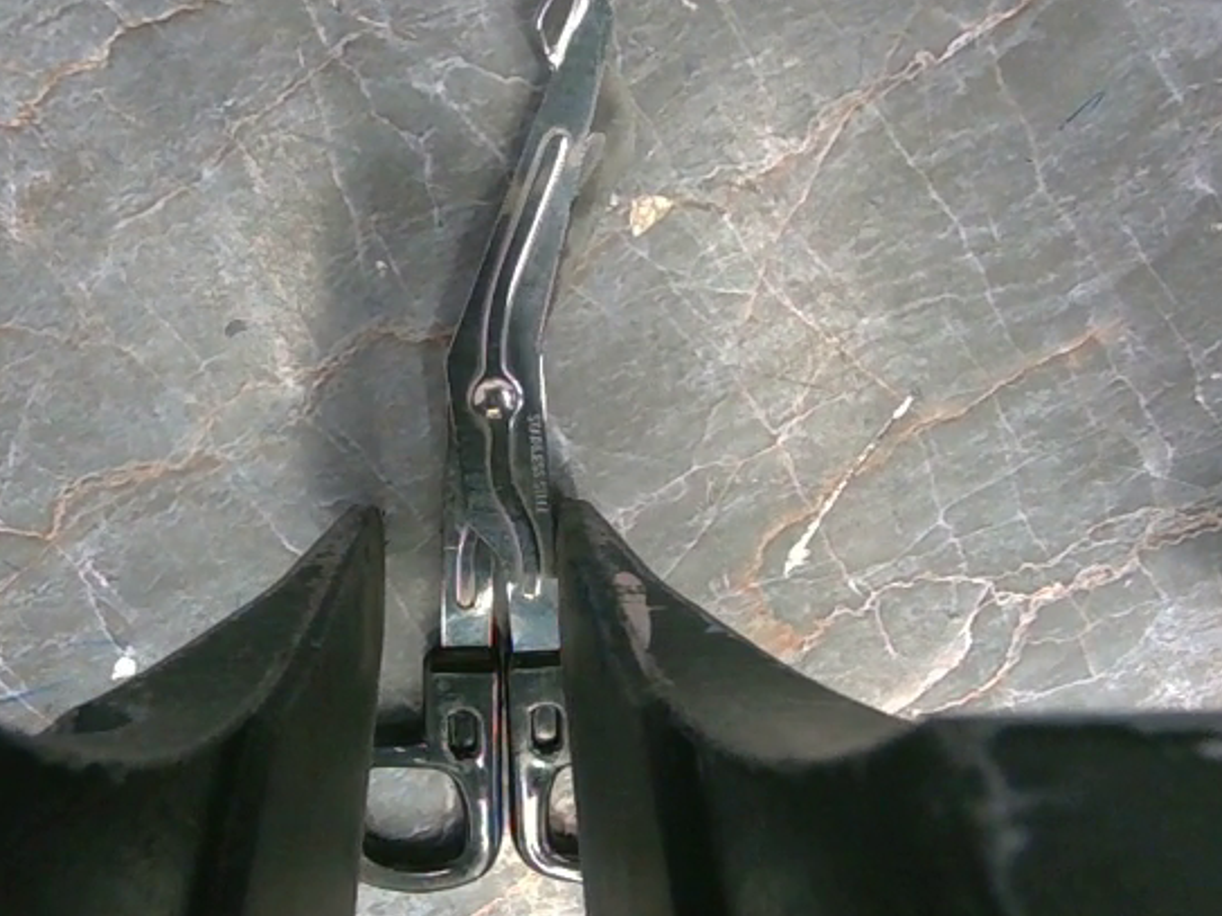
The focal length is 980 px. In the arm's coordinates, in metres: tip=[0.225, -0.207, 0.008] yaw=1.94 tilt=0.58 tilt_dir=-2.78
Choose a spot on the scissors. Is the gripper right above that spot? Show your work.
Scissors: pixel (496, 743)
Going straight down, the gripper lands at: (468, 524)
Offset right in the picture ≈ 0.004 m
Offset up in the picture ≈ -0.040 m
Picture right, in the arm's axes = (cos(yaw), sin(yaw)) = (cos(1.94), sin(1.94)) = (-0.361, 0.933)
Picture up, in the arm's axes = (-sin(yaw), cos(yaw)) = (-0.933, -0.361)
Move = offset right * picture right + offset up * picture up = 0.004 * (-0.361, 0.933) + (-0.040) * (-0.933, -0.361) = (0.036, 0.018) m
Target = tip + move = (0.225, -0.207) + (0.036, 0.018) = (0.261, -0.189) m
Length of the move = sqrt(0.036^2 + 0.018^2) = 0.040 m
Lined up (within 0.02 m)? 0.040 >= 0.02, so no
